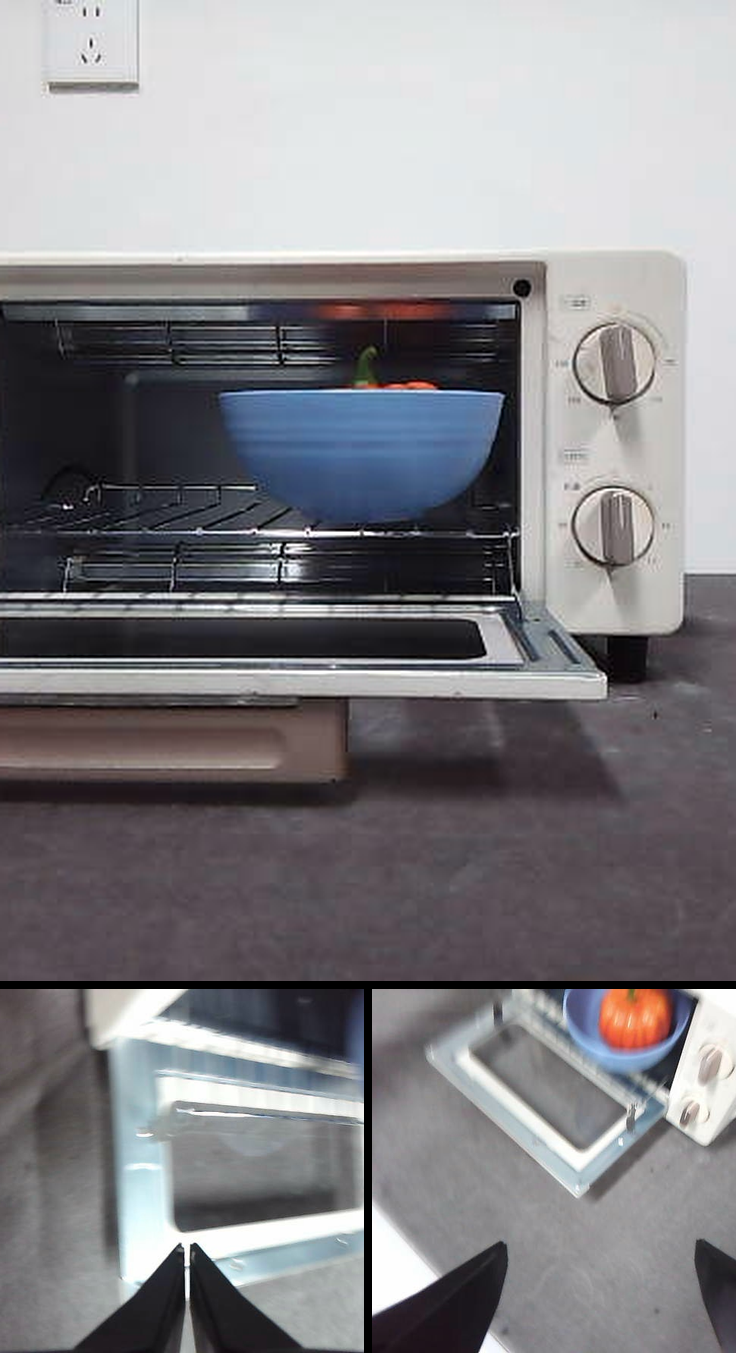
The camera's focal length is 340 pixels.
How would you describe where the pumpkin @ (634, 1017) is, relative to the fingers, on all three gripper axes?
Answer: Move 1.4 in to the right, 3.6 in up and 11.2 in forward.
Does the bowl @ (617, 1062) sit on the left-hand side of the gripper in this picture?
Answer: Nope.
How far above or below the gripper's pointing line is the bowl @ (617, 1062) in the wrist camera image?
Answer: 1.9 in up in the tool frame.
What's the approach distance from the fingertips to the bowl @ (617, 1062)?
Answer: I'd say 10.9 in.
